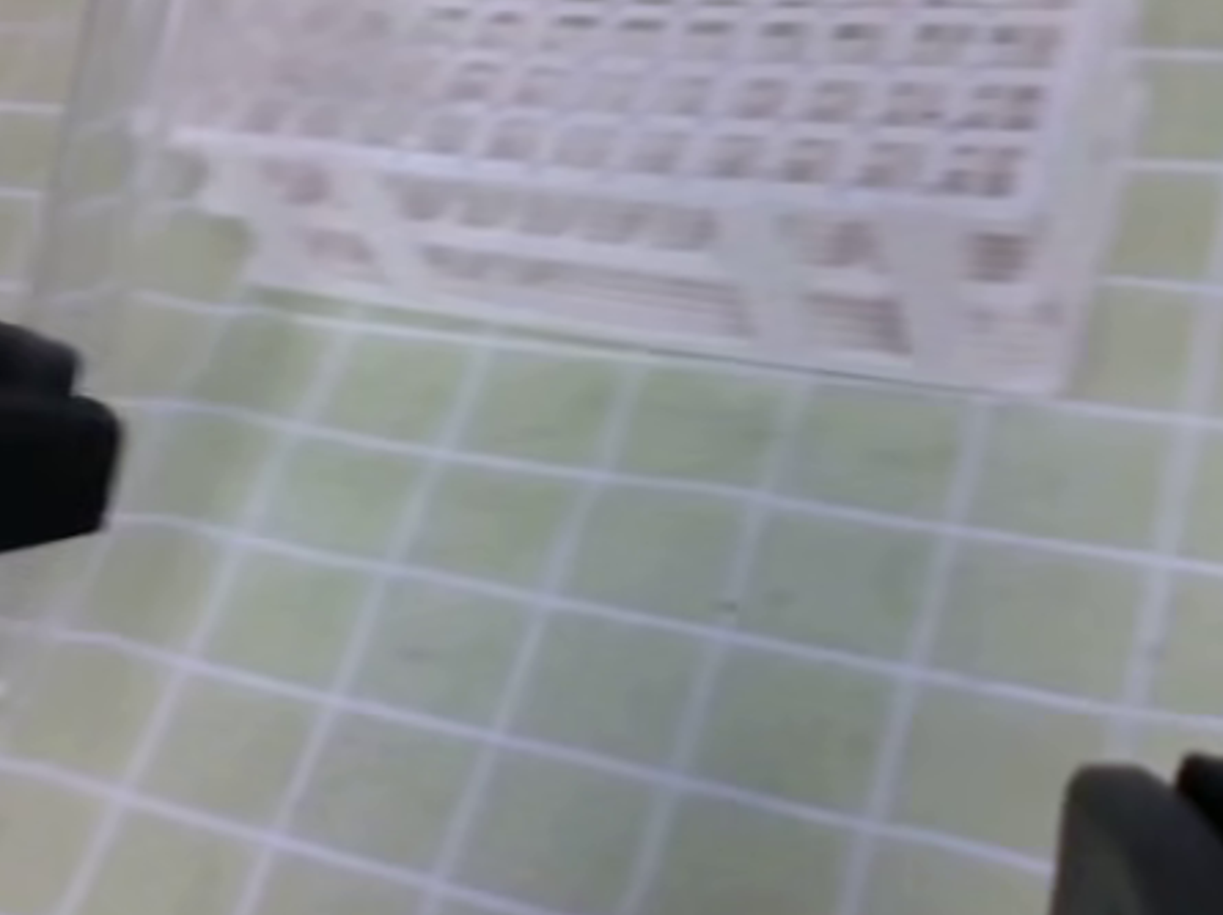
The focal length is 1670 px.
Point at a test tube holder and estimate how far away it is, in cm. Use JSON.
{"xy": [699, 111], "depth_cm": 41.5}
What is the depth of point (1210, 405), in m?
0.401
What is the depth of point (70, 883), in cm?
43.2
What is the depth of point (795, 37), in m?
0.418
